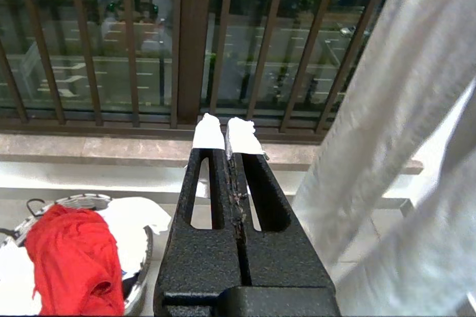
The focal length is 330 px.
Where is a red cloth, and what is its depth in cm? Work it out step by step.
Pixel: (71, 242)
Edges: (34, 264), (118, 258)
Size in the image = sqrt((118 - 34)^2 + (264 - 258)^2) = 84 px
Actual size: about 18.2 cm
Depth = focal length * actual size / size in the image = 330 * 18.2 / 84 = 71.5 cm
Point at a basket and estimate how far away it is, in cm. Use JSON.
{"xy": [92, 201], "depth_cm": 90.5}
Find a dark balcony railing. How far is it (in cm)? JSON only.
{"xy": [23, 44], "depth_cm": 98.1}
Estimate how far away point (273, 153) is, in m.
1.075
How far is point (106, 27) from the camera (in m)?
0.929
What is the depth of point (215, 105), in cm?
106.9
